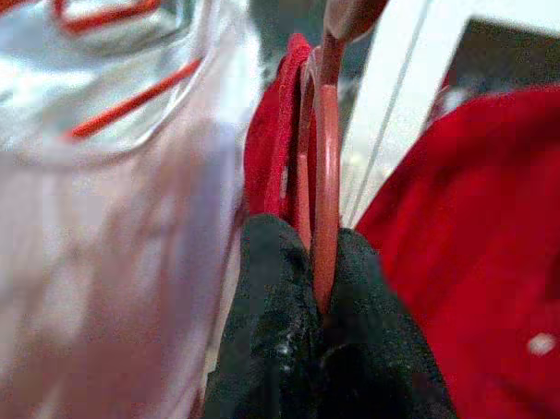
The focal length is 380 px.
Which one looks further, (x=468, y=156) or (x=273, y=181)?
(x=468, y=156)

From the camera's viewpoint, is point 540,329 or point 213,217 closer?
point 540,329

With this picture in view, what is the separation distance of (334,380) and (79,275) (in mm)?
292

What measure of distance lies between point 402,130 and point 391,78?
0.293 ft

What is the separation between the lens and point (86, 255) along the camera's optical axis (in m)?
0.299

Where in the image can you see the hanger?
(321, 164)

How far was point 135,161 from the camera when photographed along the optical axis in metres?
0.310

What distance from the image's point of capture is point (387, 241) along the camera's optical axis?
0.299 m

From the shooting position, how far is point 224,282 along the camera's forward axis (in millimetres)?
398

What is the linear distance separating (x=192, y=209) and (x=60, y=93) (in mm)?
143

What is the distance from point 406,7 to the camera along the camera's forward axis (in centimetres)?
53.8

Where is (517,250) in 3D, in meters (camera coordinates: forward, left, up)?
(0.219, -0.140, -0.024)

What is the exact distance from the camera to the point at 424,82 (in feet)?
1.926

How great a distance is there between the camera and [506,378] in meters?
0.234

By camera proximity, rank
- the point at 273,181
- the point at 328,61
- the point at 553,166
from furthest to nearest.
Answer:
the point at 553,166 > the point at 273,181 > the point at 328,61

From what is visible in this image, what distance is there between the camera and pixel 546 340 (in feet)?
0.712

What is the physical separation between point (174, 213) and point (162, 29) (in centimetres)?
15.7

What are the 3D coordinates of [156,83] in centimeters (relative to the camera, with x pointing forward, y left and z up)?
(30.4, 10.2, 10.4)
